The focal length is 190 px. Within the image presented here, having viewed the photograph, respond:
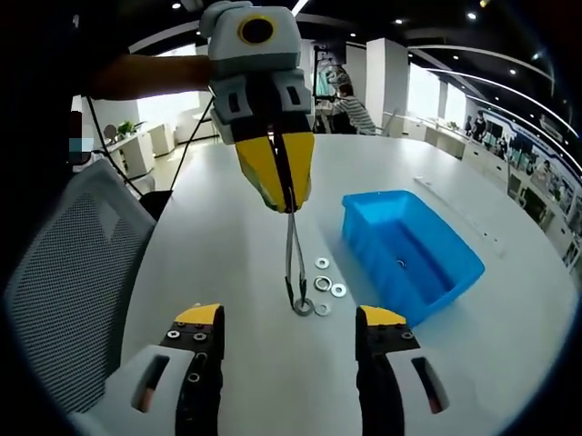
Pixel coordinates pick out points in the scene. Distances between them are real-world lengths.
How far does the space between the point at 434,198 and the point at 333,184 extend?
0.23 m

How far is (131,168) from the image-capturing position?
231.5 centimetres

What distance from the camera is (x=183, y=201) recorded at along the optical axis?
0.33 metres

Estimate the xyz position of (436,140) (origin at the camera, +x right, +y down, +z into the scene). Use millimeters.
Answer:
(2308, -1318, 2233)

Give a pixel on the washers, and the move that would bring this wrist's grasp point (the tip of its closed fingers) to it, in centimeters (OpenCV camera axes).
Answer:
(323, 283), offset (2.9, 0.3, 6.7)

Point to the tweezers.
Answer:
(290, 258)

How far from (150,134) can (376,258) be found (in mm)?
4266

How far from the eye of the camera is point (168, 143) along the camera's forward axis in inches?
123.37

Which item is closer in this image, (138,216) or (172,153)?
(138,216)

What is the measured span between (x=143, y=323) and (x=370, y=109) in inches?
182.69

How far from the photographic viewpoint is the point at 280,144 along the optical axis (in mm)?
111

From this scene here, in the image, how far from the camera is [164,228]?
10.34 inches

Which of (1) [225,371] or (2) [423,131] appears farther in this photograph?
(2) [423,131]

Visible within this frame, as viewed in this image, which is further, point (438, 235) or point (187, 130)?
point (187, 130)

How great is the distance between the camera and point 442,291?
0.544 feet

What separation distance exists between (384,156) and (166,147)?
4048mm

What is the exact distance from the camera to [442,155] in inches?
26.04

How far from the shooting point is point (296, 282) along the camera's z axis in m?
0.19

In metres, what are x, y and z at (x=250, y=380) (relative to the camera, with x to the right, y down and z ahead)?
(-0.033, 0.126, 0.113)
